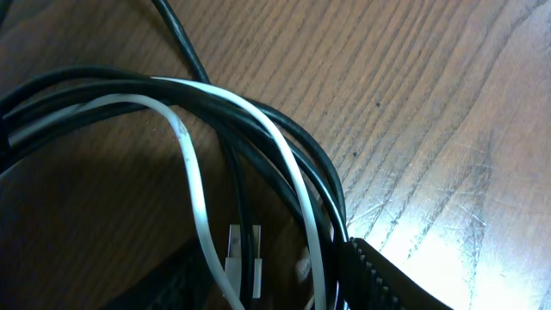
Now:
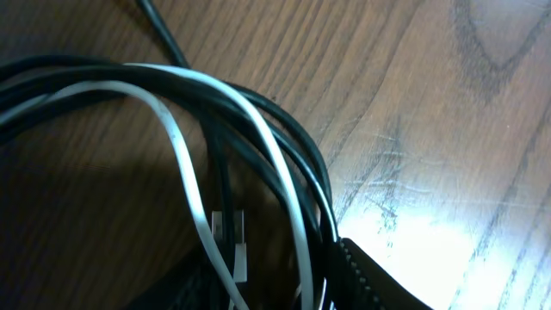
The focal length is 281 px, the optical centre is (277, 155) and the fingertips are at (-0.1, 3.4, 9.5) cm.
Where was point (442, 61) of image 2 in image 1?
[535, 81]
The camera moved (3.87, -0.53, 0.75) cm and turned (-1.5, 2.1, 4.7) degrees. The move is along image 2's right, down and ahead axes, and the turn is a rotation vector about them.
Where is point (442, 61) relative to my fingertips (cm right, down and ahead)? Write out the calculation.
Match in image 1: (535, 81)
Lens distortion: small
Corrected for the turn = (535, 81) rotated by (1.5, -2.1, -4.7) degrees = (512, 56)
Disparity in x = 512 − 442 = 70 px
Pixels from centre = 512 − 277 = 235 px
Depth = (focal length × move right − pixels from centre × move ahead) ÷ disparity = (281 × 3.87 − 235 × 0.75) ÷ 70 = (1087.47 − 176.25) ÷ 70 = 911.22 ÷ 70 = 13.0 cm
Right of the camera = (x − centre x) × depth ÷ focal length = (442 − 277) × 13.0 ÷ 281 = 7.6 cm
Down from the camera = (y − centre y) × depth ÷ focal length = (61 − 155) × 13.0 ÷ 281 = -4.3 cm
From the fingertips = (right, down, depth) − fingertips = (7.6, -4.3, 13.0) − (-0.1, 3.4, 9.5) = (7.7, -7.7, 3.5) cm
Between the fingers? no
